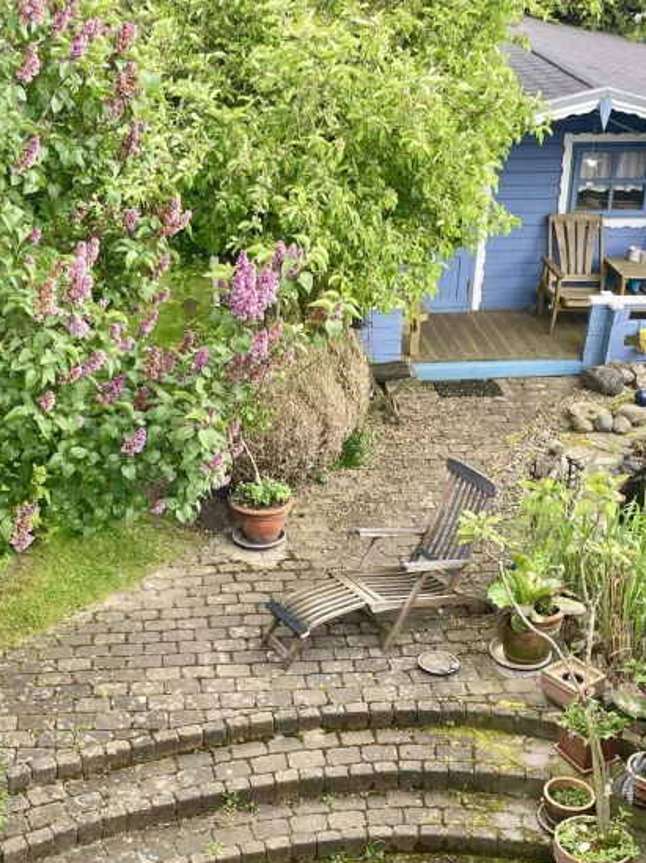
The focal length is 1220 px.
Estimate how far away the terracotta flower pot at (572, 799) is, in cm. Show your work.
Edges: (541, 799), (596, 799)
Physical span ≈ 33.2 cm
Span in pixels = 596 − 541 = 55 px
Depth = focal length × physical span / span in pixels = 1220 × 33.2 / 55 = 736.4 cm
